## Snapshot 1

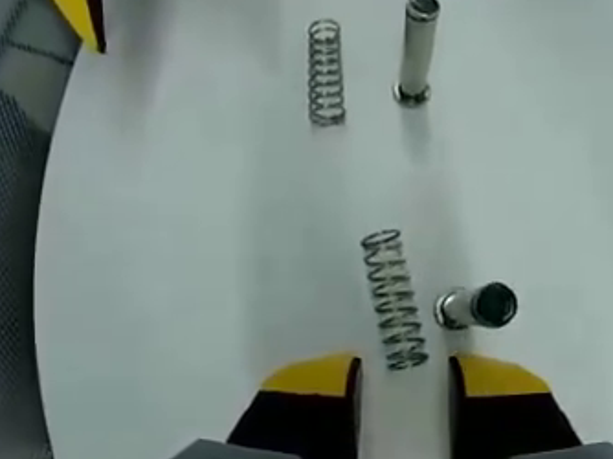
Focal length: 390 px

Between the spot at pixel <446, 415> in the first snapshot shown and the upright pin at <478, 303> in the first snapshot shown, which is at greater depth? spot at pixel <446, 415> in the first snapshot shown
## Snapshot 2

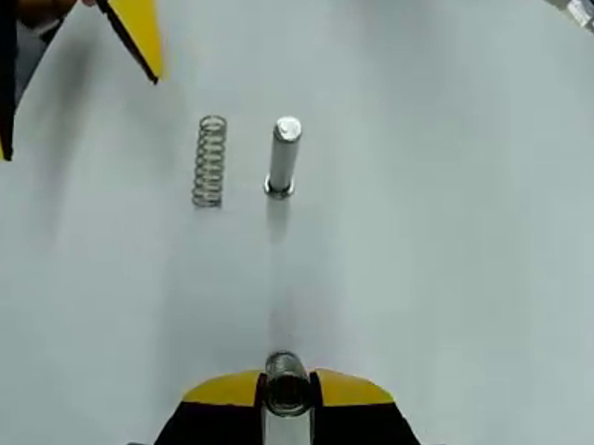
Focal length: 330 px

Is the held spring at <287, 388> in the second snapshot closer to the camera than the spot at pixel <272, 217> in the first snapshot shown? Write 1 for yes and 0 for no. 1
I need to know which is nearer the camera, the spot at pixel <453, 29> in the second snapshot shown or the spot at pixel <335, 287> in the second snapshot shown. spot at pixel <335, 287> in the second snapshot shown
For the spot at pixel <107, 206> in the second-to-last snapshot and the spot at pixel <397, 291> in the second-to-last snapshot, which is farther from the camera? spot at pixel <107, 206> in the second-to-last snapshot
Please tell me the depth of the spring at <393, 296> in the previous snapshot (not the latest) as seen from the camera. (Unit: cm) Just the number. 14.2
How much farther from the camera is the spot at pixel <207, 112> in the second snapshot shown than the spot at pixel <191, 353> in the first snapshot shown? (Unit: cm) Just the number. 3.5
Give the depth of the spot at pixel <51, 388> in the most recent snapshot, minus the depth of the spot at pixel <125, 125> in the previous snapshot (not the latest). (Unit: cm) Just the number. -6.4
